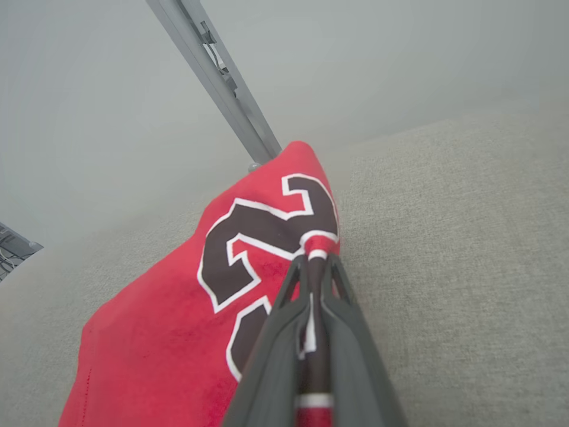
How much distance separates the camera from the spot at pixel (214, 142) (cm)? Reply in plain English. Looking through the camera, the spot at pixel (214, 142) is about 64.7 cm away.
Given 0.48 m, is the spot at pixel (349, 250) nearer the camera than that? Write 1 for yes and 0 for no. 1
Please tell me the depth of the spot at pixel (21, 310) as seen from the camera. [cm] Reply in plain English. The estimated depth of the spot at pixel (21, 310) from the camera is 37.6 cm.
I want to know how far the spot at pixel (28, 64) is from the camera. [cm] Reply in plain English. From the viewpoint of this photo, the spot at pixel (28, 64) is 60.5 cm away.
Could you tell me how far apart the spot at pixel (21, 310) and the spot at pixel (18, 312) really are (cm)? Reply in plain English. The straight-line distance between the spot at pixel (21, 310) and the spot at pixel (18, 312) is 0.5 cm.
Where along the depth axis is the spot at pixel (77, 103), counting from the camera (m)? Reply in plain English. Along the camera's viewing axis, the spot at pixel (77, 103) is 0.645 m out.
